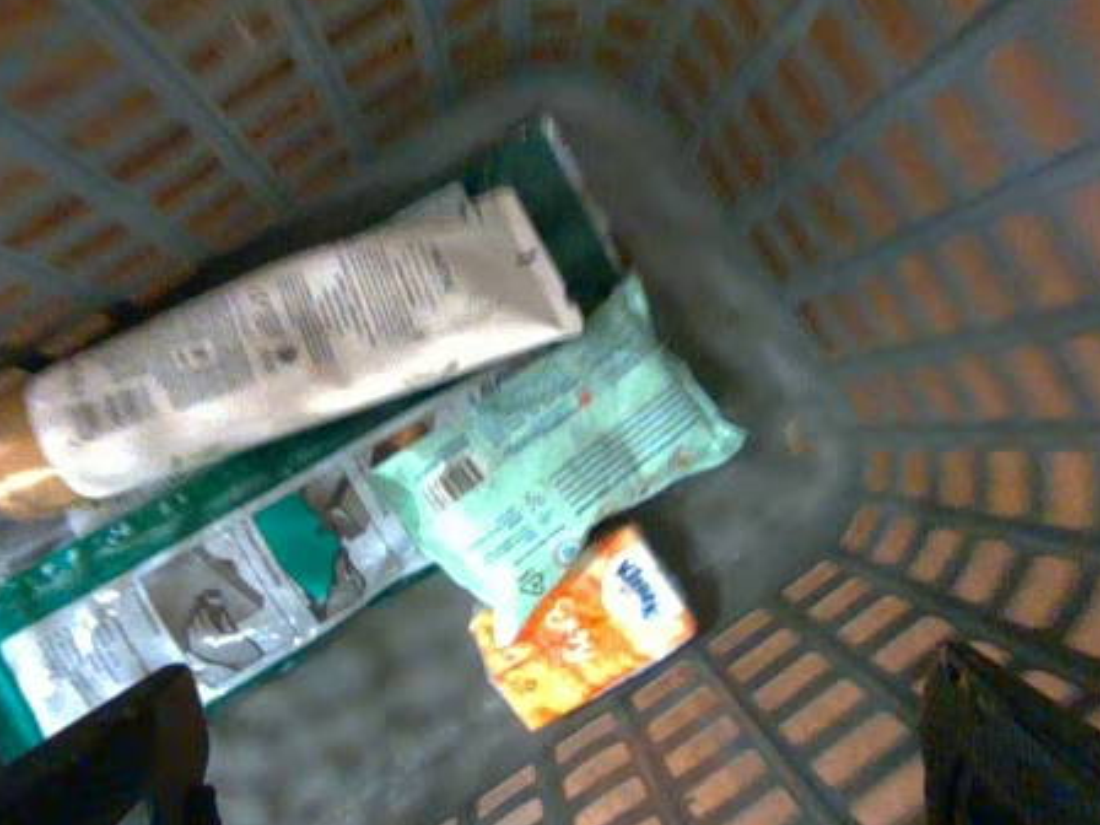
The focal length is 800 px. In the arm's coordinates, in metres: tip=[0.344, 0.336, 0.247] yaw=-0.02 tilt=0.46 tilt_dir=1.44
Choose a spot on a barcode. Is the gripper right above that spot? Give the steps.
Barcode: at (457, 480)
Going straight down, the gripper lands at: (513, 521)
Gap right in the image ≈ -0.020 m
Gap up in the image ≈ 0.015 m
Image right, in the arm's axes = (cos(yaw), sin(yaw)) = (cos(-0.02), sin(-0.02)) = (1.000, -0.020)
Image up, in the arm's axes = (-sin(yaw), cos(yaw)) = (0.020, 1.000)
Move = gap right · image right + gap up · image up = -0.020 · (1.000, -0.020) + 0.015 · (0.020, 1.000) = (-0.020, 0.015) m
Goal = tip + move = (0.344, 0.336) + (-0.020, 0.015) = (0.324, 0.351) m
Length of the move = √((-0.020)² + 0.015²) = 0.025 m
Lined up (within 0.02 m)? 0.025 ≥ 0.02, so no
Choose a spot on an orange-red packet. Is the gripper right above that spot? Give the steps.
Orange-red packet: at (610, 622)
Going straight down, the gripper lands at: (513, 521)
Gap right in the image ≈ 0.038 m
Gap up in the image ≈ -0.041 m
Image right, in the arm's axes = (cos(yaw), sin(yaw)) = (cos(-0.02), sin(-0.02)) = (1.000, -0.020)
Image up, in the arm's axes = (-sin(yaw), cos(yaw)) = (0.020, 1.000)
Move = gap right · image right + gap up · image up = 0.038 · (1.000, -0.020) + (-0.041) · (0.020, 1.000) = (0.037, -0.042) m
Goal = tip + move = (0.344, 0.336) + (0.037, -0.042) = (0.381, 0.294) m
Length of the move = √(0.037² + (-0.042)²) = 0.056 m
Lined up (within 0.02 m)? 0.056 ≥ 0.02, so no
